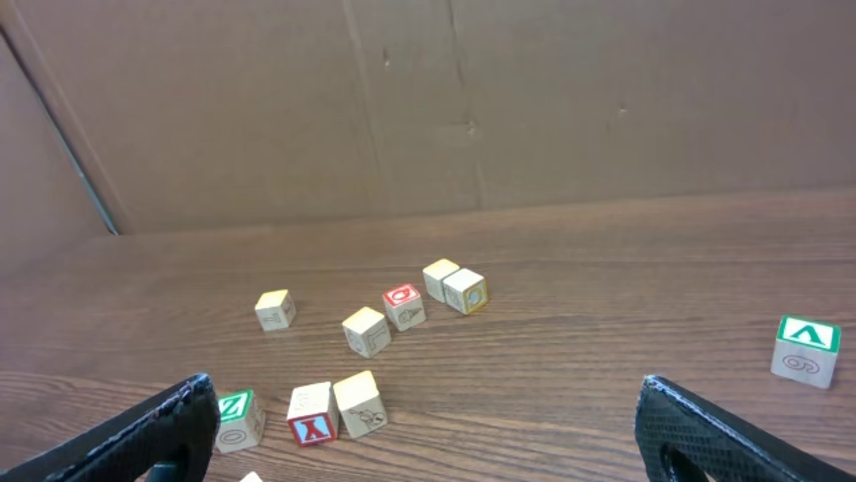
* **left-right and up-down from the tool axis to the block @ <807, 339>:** 244 millimetres to the right, 102 millimetres down.
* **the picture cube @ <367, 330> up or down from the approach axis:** Down.
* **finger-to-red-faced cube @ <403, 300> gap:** 322 millimetres.
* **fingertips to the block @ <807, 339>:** 306 millimetres.
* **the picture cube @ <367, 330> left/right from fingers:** 52 millimetres to the left.
